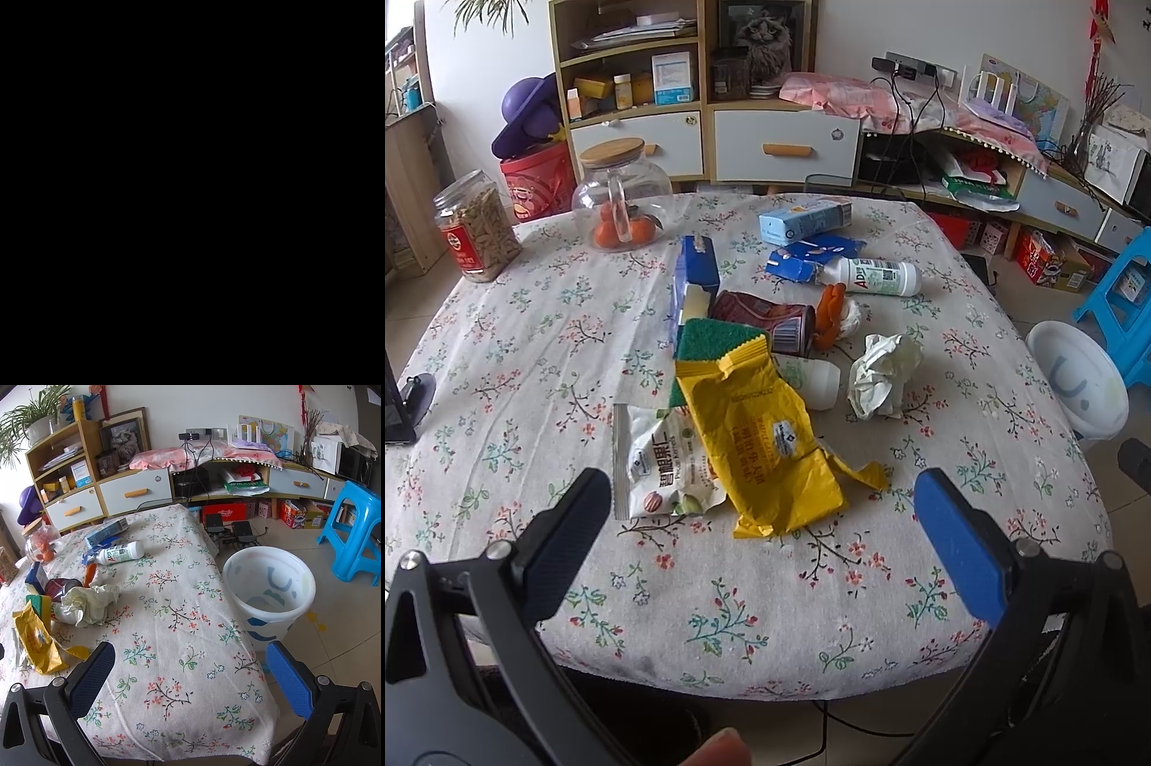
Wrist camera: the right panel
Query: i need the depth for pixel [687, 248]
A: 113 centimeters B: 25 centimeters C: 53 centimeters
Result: B: 25 centimeters
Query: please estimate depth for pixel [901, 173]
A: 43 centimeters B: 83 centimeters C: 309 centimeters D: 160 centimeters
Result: B: 83 centimeters
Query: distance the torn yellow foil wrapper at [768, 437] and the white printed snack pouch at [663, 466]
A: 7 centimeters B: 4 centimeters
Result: A: 7 centimeters
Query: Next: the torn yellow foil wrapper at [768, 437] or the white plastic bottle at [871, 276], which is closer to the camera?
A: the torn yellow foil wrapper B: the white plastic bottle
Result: A: the torn yellow foil wrapper
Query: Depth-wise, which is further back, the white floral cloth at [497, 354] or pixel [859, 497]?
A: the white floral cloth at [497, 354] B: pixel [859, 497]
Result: A: the white floral cloth at [497, 354]
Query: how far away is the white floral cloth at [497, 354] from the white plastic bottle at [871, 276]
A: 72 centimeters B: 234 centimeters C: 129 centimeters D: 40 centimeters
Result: D: 40 centimeters
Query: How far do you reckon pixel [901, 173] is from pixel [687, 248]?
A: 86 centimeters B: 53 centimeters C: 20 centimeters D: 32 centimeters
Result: A: 86 centimeters
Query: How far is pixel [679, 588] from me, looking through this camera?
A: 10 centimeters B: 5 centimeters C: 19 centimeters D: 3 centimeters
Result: C: 19 centimeters
